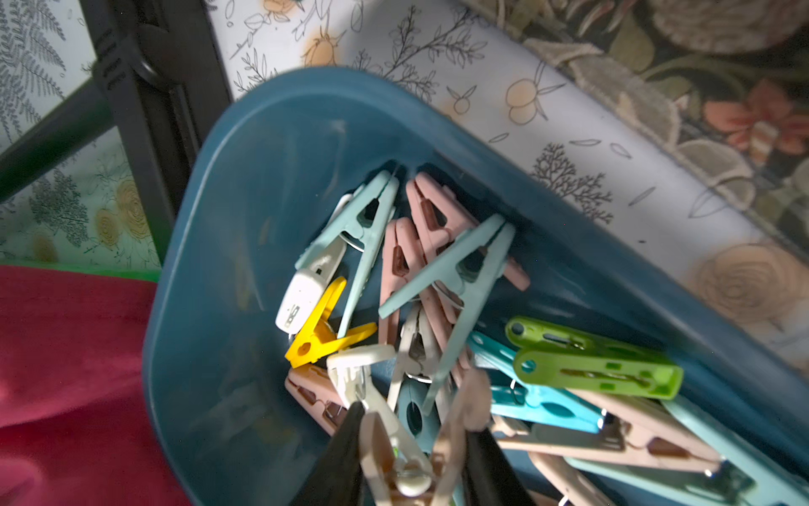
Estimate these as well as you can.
1. Please tell me the depth of the blue bin at (206, 245) as seen from the camera.
1. 21 cm
2. 10 cm
3. 46 cm
4. 4 cm
2
2. What's the left-right and up-down distance between where the gripper is pointing and the blue bin at (206, 245)?
1. left by 7 cm and up by 5 cm
2. right by 7 cm and down by 5 cm
3. left by 7 cm and down by 5 cm
4. right by 7 cm and up by 5 cm
1
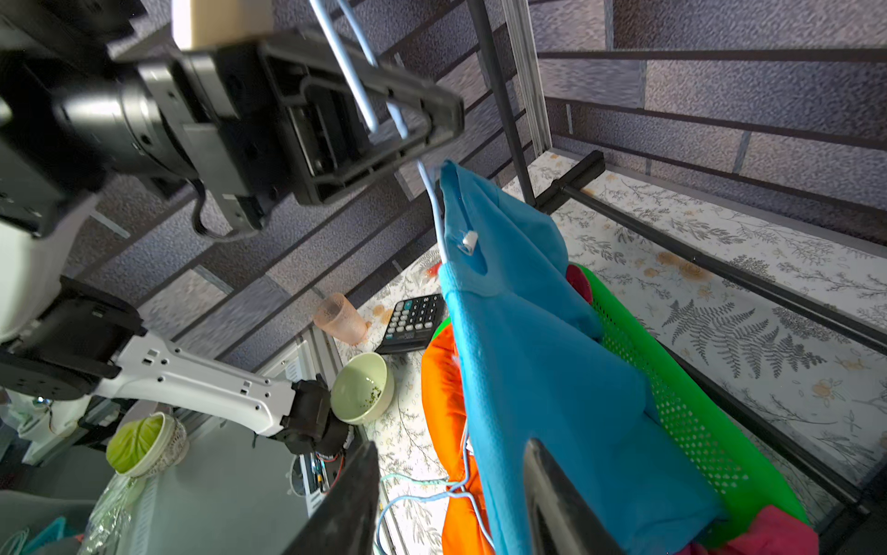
3. Please tell me the depth of the green basket at (696, 433) as seen from the camera.
1. 32 cm
2. 65 cm
3. 15 cm
1
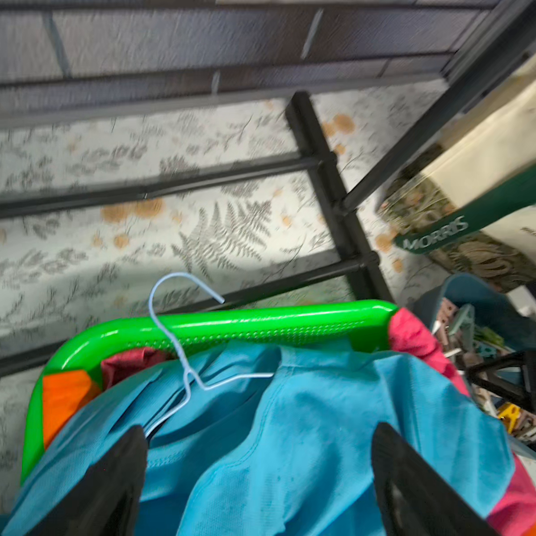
4. Please tell me the depth of the green basket at (263, 321) as seen from the camera.
1. 29 cm
2. 14 cm
1
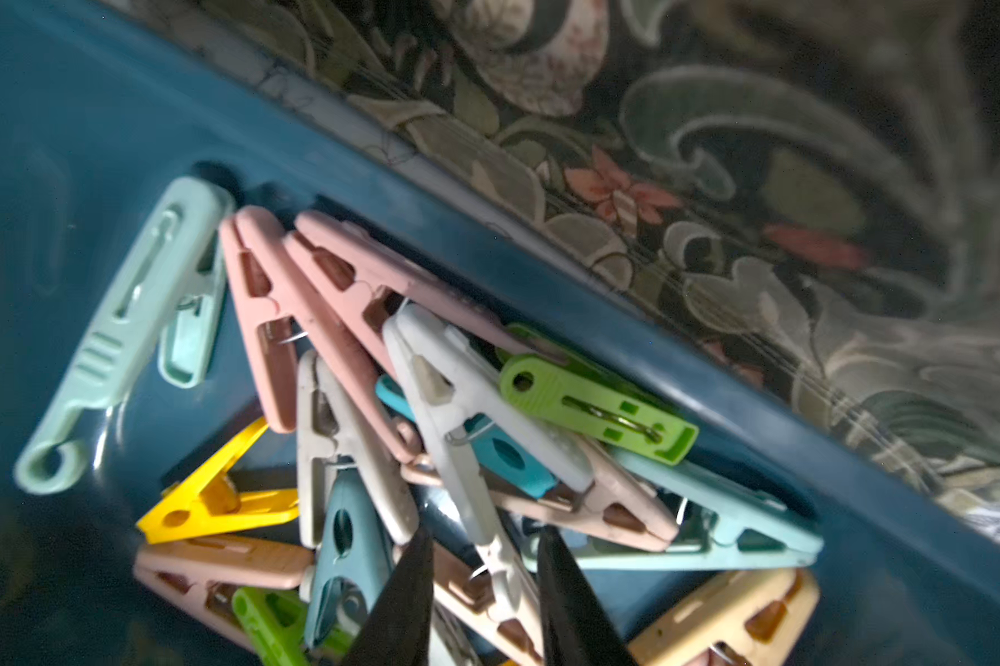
5. Please tell me the depth of the white clothespin at (463, 403) as seen from the camera.
1. 6 cm
2. 10 cm
3. 4 cm
4. 15 cm
2
